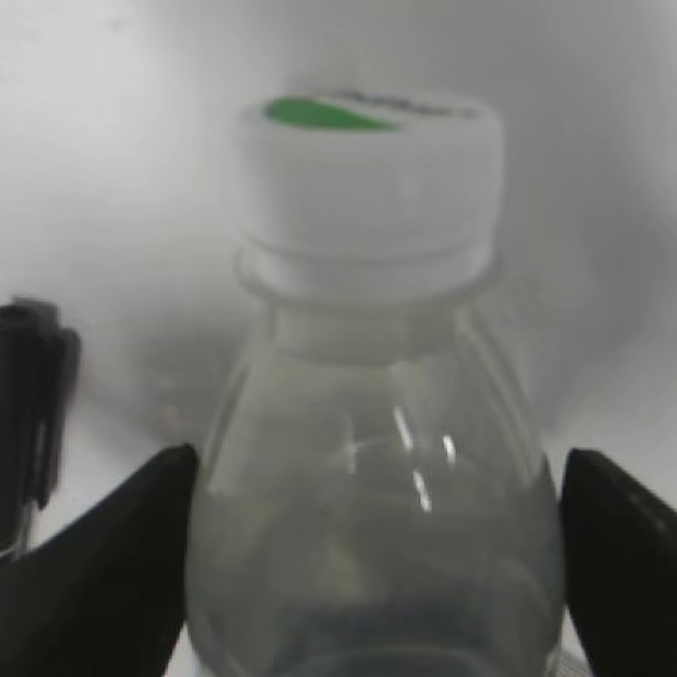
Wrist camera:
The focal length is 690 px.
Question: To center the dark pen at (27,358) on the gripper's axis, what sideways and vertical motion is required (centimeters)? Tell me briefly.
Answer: Move the gripper 6 cm left and 3 cm up.

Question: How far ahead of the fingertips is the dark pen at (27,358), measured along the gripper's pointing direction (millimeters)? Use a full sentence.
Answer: The forward offset of the dark pen at (27,358) from the gripper's fingertips along the tool axis is 7 mm.

